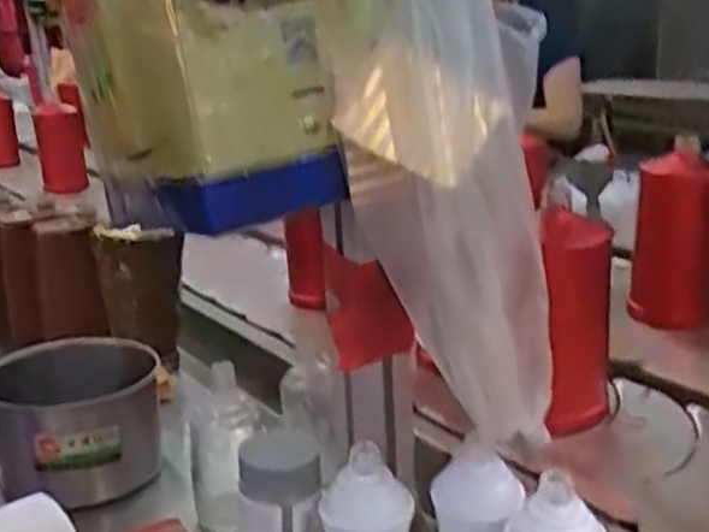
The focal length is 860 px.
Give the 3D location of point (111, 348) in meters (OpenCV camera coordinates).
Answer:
(-0.209, 0.071, 0.743)

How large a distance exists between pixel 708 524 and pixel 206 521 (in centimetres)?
36.1

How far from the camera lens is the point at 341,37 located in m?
0.446

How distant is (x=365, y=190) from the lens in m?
0.468

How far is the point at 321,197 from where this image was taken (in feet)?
1.543

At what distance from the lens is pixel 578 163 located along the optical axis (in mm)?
2110

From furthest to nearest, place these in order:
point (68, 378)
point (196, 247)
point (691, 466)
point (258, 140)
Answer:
point (196, 247)
point (68, 378)
point (691, 466)
point (258, 140)

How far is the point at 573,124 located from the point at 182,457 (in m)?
1.531

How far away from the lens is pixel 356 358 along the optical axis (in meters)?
0.568

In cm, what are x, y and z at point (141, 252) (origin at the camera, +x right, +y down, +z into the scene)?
(-21.6, -1.4, 87.8)

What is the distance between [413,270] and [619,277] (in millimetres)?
580

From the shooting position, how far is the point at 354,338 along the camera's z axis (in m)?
0.557

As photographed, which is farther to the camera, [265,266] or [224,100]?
[265,266]

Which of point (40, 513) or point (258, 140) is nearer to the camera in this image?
point (258, 140)

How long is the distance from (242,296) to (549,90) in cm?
110.5

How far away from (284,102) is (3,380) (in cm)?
44.5

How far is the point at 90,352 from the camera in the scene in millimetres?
737

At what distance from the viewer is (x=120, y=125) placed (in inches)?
20.32

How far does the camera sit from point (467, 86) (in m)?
0.443

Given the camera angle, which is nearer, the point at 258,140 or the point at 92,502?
the point at 258,140

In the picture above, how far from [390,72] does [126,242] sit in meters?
0.506

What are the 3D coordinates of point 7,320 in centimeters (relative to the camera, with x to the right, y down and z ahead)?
(-40.1, 6.3, 100.1)

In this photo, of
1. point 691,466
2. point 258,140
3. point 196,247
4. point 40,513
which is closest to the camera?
point 258,140
